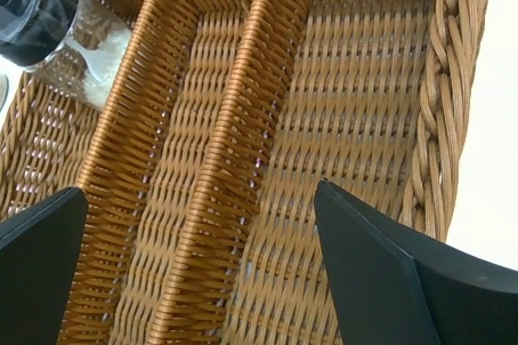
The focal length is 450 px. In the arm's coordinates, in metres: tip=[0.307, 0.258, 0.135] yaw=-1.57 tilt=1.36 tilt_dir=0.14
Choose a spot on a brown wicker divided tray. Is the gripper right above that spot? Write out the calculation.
Brown wicker divided tray: at (299, 55)
Where the gripper would land: (316, 247)
Gap right in the image ≈ 0.004 m
Gap up in the image ≈ 0.113 m
Image right, in the arm's axes = (cos(yaw), sin(yaw)) = (cos(-1.57), sin(-1.57)) = (0.001, -1.000)
Image up, in the arm's axes = (-sin(yaw), cos(yaw)) = (1.000, 0.001)
Move = gap right × image right + gap up × image up = 0.004 × (0.001, -1.000) + 0.113 × (1.000, 0.001) = (0.113, -0.004) m
New position = tip + move = (0.307, 0.258) + (0.113, -0.004) = (0.420, 0.254) m
Length of the move = √(0.113² + (-0.004)²) = 0.113 m
Lined up (within 0.02 m)? 0.113 ≥ 0.02, so no
